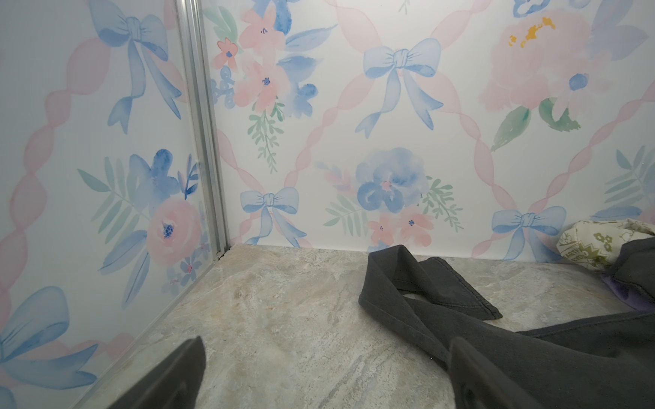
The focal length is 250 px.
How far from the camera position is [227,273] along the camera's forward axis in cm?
48.0

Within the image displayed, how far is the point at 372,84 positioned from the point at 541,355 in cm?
46.3

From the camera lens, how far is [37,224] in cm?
26.3

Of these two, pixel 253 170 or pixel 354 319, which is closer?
pixel 354 319

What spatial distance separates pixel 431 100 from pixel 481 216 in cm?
25.6

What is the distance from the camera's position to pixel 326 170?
0.56 meters

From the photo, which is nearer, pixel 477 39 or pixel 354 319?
pixel 354 319

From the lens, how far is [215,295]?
42.2 cm

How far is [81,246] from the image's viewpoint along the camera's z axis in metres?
0.31

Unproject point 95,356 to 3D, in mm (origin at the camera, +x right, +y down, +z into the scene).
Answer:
(-310, 190, 331)

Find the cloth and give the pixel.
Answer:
(625, 295)

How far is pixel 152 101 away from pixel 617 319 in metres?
0.76

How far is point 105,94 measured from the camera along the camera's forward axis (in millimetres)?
334

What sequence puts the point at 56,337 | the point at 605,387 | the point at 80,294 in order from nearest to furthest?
the point at 605,387
the point at 56,337
the point at 80,294

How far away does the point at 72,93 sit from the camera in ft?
0.97

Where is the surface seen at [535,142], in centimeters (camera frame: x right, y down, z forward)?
(41.0, -11.4, 50.3)

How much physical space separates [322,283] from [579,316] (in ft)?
1.32

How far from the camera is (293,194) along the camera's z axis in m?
0.58
